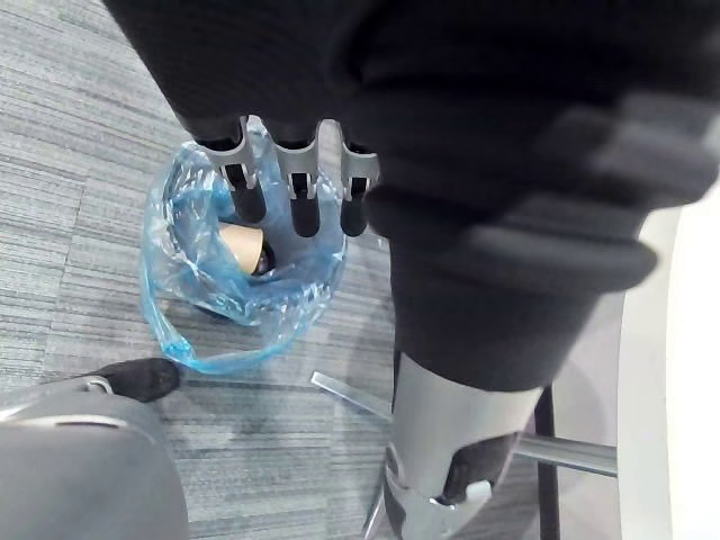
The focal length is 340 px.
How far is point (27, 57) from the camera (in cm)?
50.3
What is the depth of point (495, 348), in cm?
6.3
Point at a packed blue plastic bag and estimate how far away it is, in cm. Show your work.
Location: (188, 264)
Endpoints: (151, 190), (314, 318)
Span in pixels = √((314 - 151)² + (318 - 190)²) = 207 px
Real span ≈ 22.1 cm
Depth = focal length · real span / span in pixels = 340 · 22.1 / 207 = 36.3 cm
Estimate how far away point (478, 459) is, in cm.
7.7
